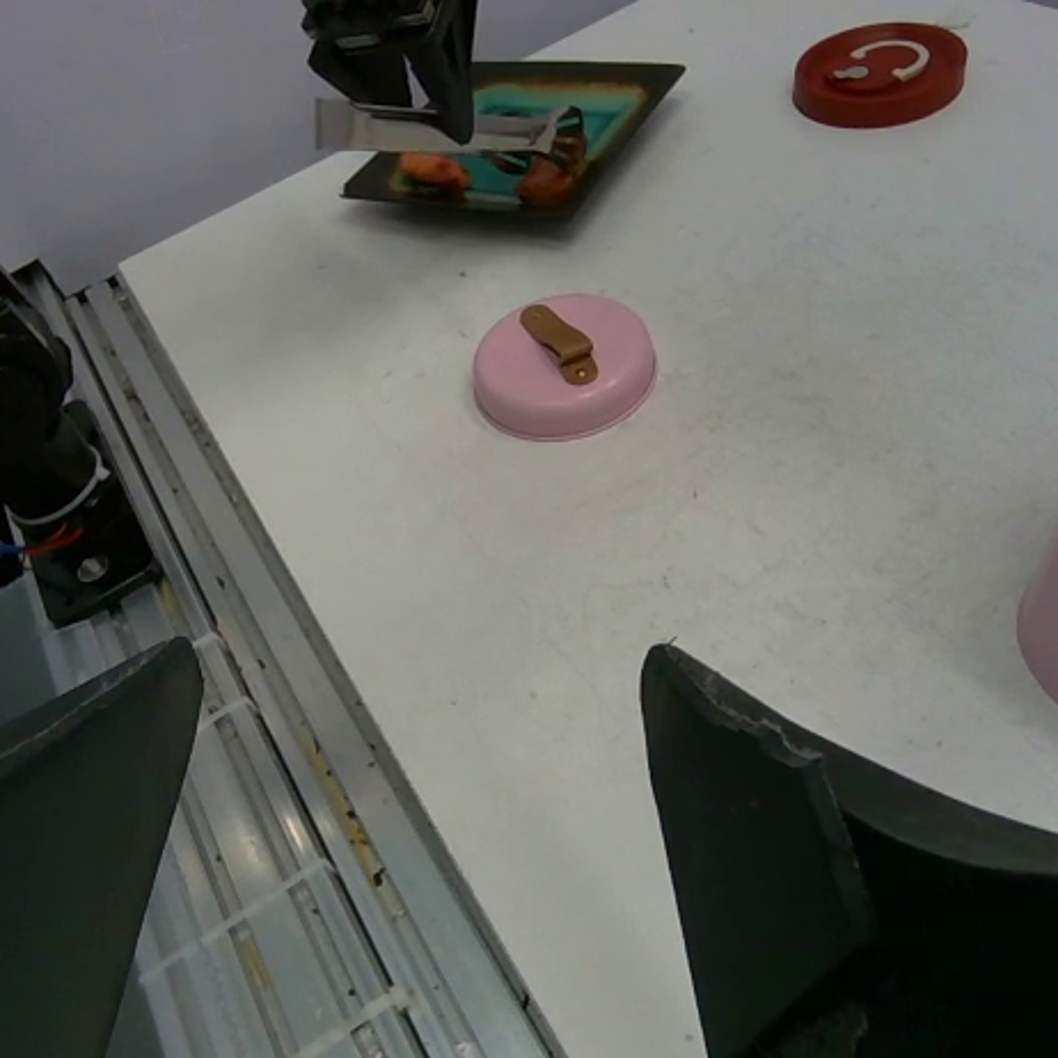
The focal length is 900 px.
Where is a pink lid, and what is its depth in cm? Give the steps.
Position in the image: (530, 399)
Edge pixels: (475, 366), (656, 366)
Span in pixels = 656 − 475 = 181 px
Real span ≈ 10.6 cm
Depth = focal length × real span ÷ span in pixels = 900 × 10.6 ÷ 181 = 52.7 cm
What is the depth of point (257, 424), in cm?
58.9
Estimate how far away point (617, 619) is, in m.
0.433
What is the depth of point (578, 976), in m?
0.340
